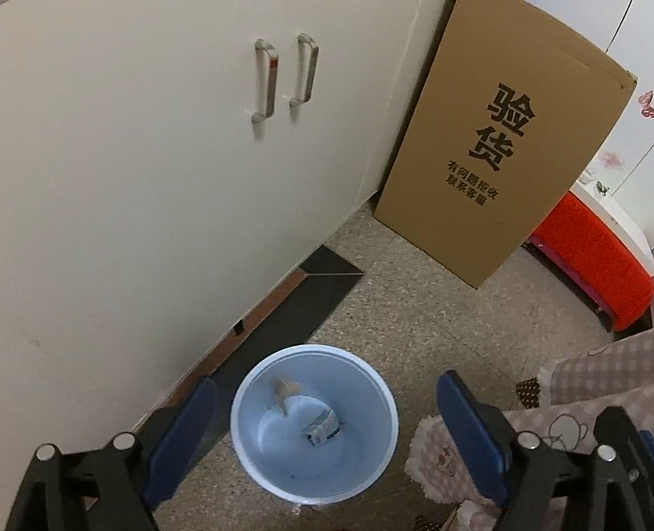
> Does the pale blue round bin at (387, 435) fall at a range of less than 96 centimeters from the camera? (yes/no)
yes
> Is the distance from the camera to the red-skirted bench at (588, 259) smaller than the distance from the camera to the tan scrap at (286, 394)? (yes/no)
no
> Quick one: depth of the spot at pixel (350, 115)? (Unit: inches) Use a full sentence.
Along the camera's viewing axis, the spot at pixel (350, 115) is 20.6 inches out.
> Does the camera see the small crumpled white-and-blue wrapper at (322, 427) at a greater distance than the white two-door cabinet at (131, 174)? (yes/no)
yes
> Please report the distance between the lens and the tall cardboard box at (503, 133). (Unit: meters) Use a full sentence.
From the viewpoint of this photo, the tall cardboard box at (503, 133) is 0.603 meters away.
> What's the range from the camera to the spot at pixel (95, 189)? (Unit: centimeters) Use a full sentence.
The z-distance from the camera to the spot at pixel (95, 189) is 20.4 centimeters.
